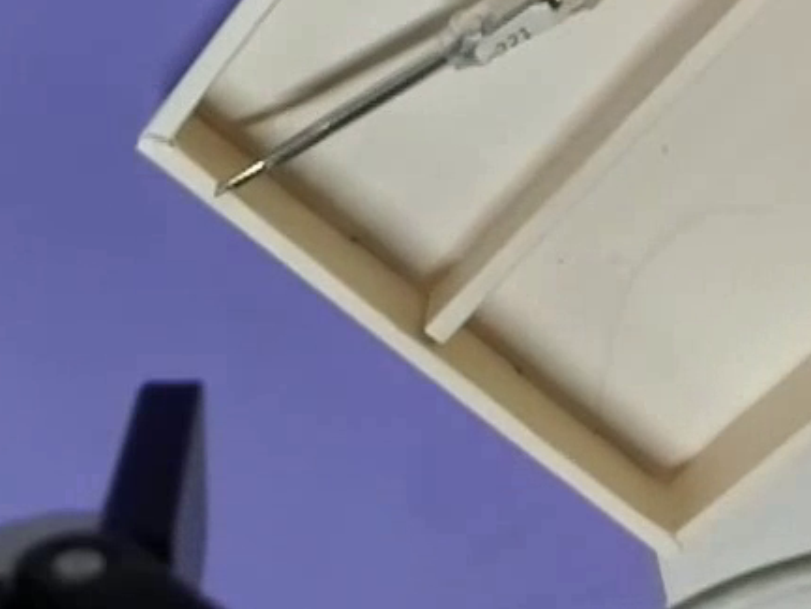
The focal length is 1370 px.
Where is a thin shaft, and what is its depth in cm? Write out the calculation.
Location: (429, 66)
Opposite edges: (216, 192), (459, 48)
Apparent span = √((459 - 216)² + (192 - 48)²) = 282 px
True span ≈ 7.0 cm
Depth = focal length × true span / apparent span = 1370 × 7.0 / 282 = 34.0 cm
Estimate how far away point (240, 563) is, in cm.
41.5
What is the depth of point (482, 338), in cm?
37.5
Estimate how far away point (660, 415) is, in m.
0.38
